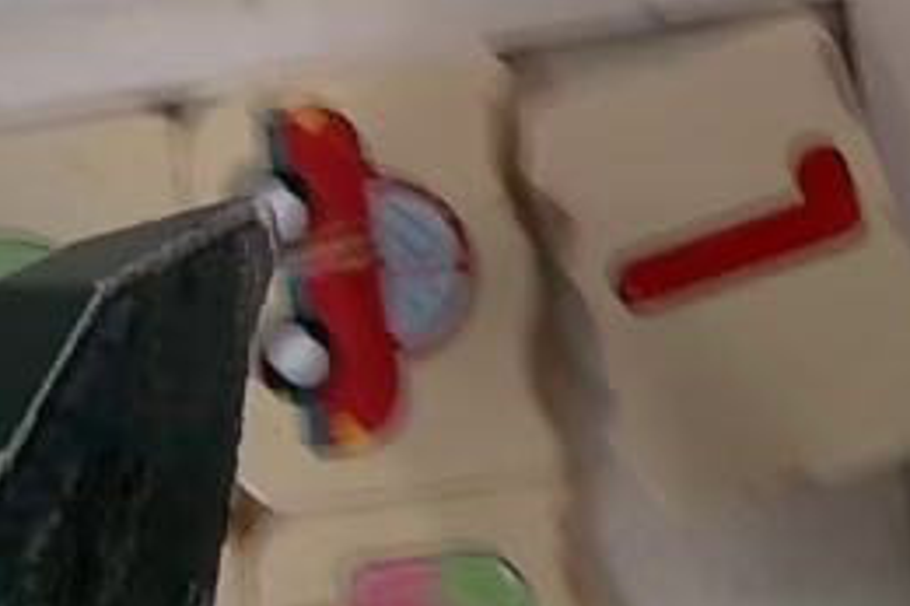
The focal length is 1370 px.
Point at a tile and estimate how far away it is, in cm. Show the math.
Location: (729, 232)
Endpoints: (668, 55), (809, 480)
Apparent span = √((809 − 668)² + (480 − 55)²) = 448 px
Actual span ≈ 3.7 cm
Distance from the camera = focal length × actual span / apparent span = 1370 × 3.7 / 448 = 11.3 cm
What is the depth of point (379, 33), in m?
0.114
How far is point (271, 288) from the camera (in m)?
0.113
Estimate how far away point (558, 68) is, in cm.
11.4
